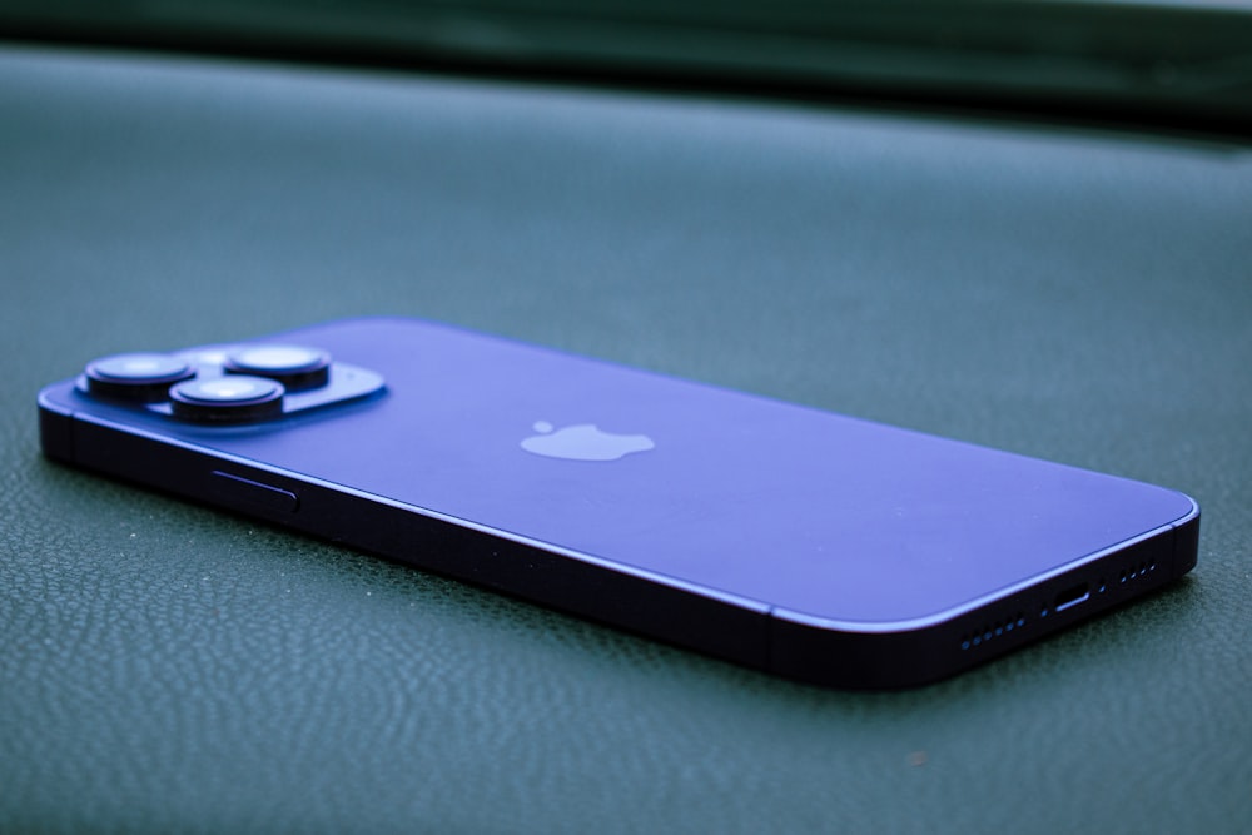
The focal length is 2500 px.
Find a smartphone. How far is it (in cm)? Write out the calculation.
Location: (635, 493)
Edges: (39, 397), (1169, 581)
Size in the image = sqrt((1169 - 39)**2 + (581 - 397)**2) = 1145 px
Actual size ~ 13.1 cm
Distance from the camera = focal length * actual size / size in the image = 2500 * 13.1 / 1145 = 28.6 cm
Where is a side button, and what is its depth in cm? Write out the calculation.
Location: (253, 493)
Edges: (210, 482), (299, 506)
Size in the image = sqrt((299 - 210)**2 + (506 - 482)**2) = 92 px
Actual size ~ 1.1 cm
Distance from the camera = focal length * actual size / size in the image = 2500 * 1.1 / 92 = 29.9 cm
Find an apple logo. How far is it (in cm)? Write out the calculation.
Location: (584, 442)
Edges: (522, 441), (655, 445)
Size in the image = sqrt((655 - 522)**2 + (445 - 441)**2) = 133 px
Actual size ~ 1.6 cm
Distance from the camera = focal length * actual size / size in the image = 2500 * 1.6 / 133 = 30.1 cm
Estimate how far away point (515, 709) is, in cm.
25.1
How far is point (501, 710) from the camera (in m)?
0.25
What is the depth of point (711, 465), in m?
0.29
